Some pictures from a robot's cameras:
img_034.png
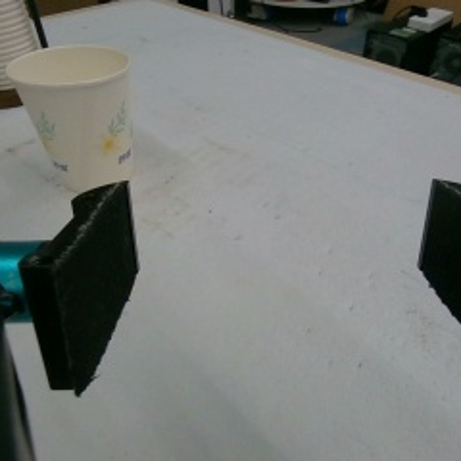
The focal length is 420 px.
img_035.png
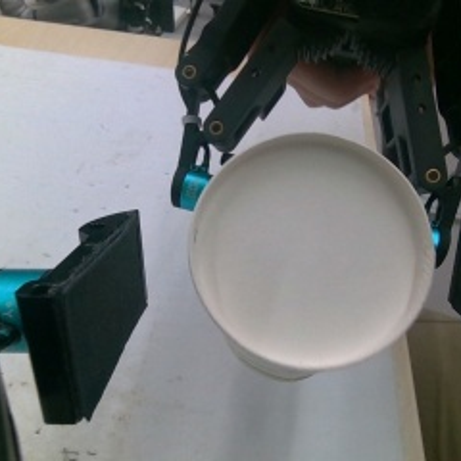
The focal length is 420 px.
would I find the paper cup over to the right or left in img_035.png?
Right.
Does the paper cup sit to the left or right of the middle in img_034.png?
Left.
